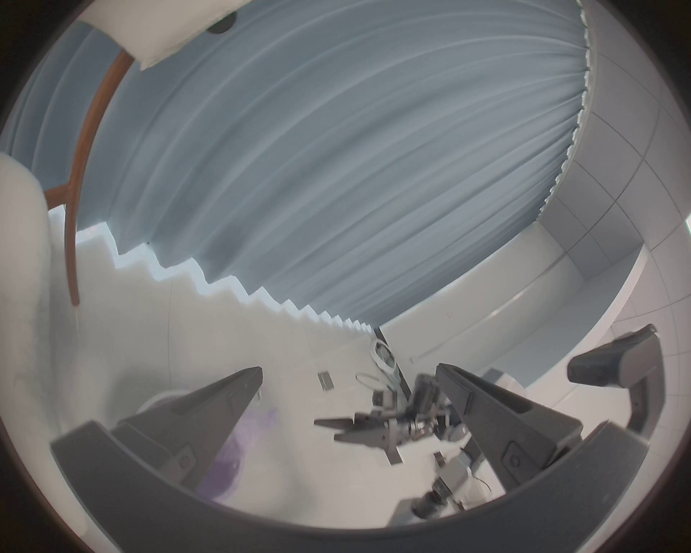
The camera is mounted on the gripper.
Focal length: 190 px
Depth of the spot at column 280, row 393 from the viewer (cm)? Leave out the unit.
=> 72.4
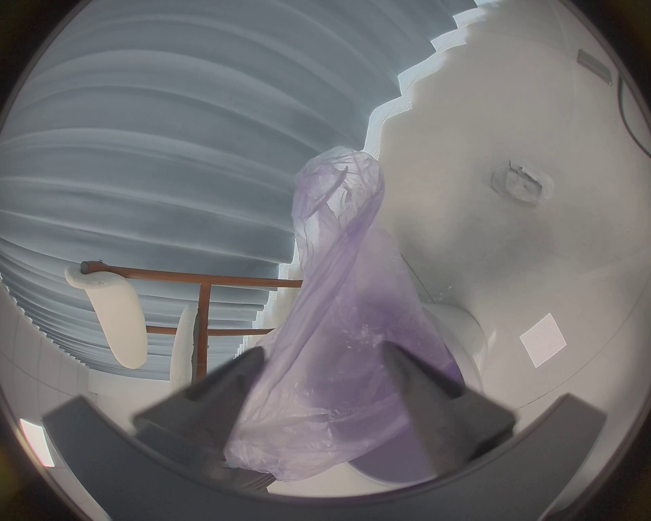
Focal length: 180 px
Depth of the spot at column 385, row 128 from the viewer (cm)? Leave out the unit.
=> 48.8
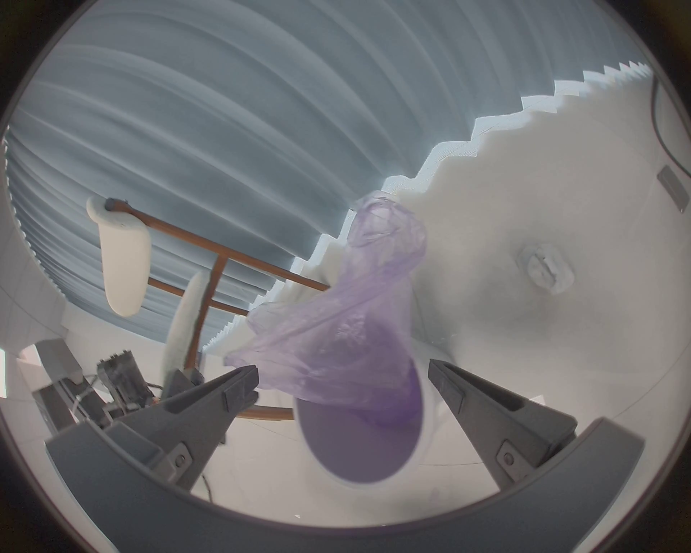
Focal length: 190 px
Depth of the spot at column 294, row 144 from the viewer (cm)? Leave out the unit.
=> 43.6
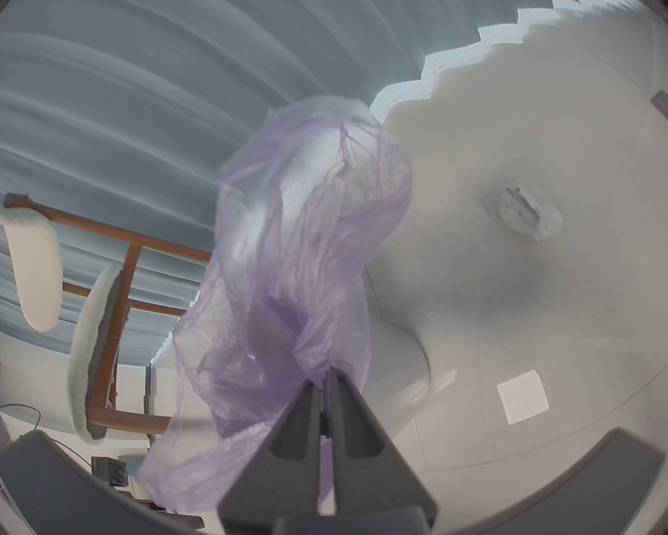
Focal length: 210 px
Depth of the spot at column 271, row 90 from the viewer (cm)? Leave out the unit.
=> 44.4
